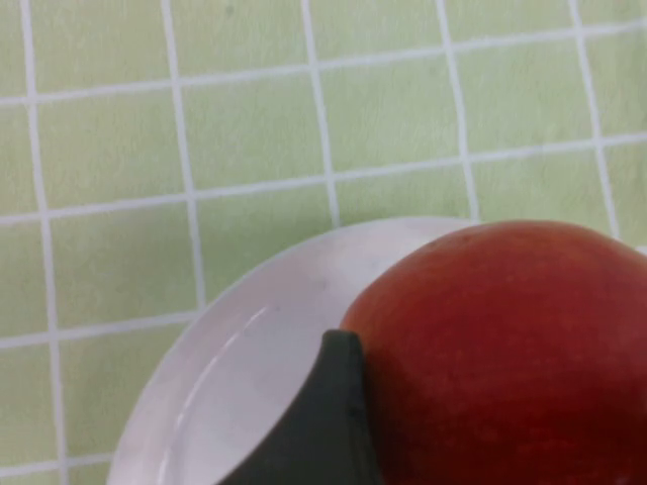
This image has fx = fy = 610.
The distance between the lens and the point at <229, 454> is 19.9 centimetres.
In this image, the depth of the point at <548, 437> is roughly 8.2 centimetres.
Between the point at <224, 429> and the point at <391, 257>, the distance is 7.9 centimetres.
